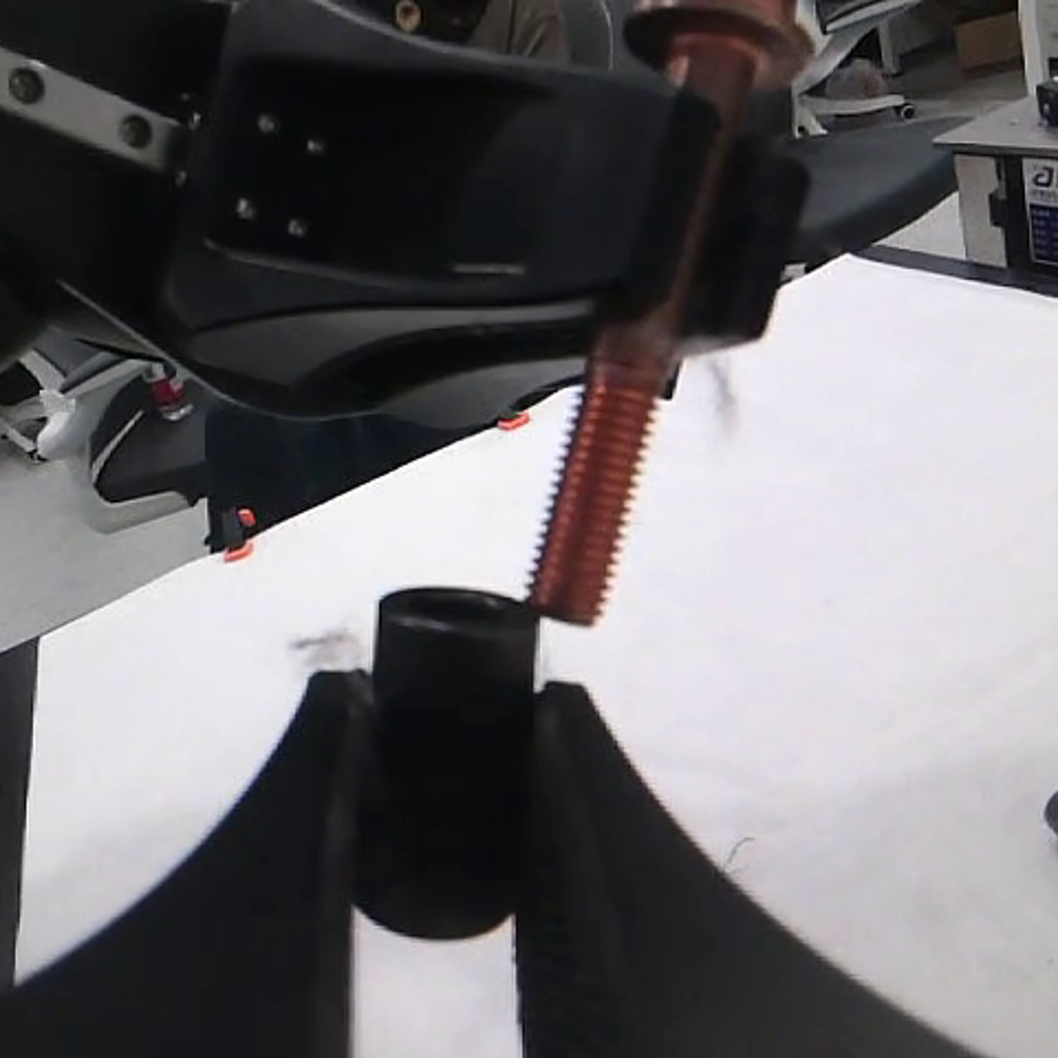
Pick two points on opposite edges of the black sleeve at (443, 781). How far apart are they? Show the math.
True span: about 3.4 cm
Edge pixels: (433, 940), (457, 590)
Span in the image = sqrt((457 - 433)^2 + (940 - 590)^2) = 351 px
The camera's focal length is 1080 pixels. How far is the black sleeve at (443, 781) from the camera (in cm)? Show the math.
Depth = focal length * true span / span in the image = 1080 * 3.4 / 351 = 10.5 cm
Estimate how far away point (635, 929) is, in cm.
7.3
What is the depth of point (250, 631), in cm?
59.4
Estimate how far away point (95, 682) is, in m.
0.605
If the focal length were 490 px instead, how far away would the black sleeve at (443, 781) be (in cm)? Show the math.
Depth = focal length * true span / span in the image = 490 * 3.4 / 351 = 4.7 cm
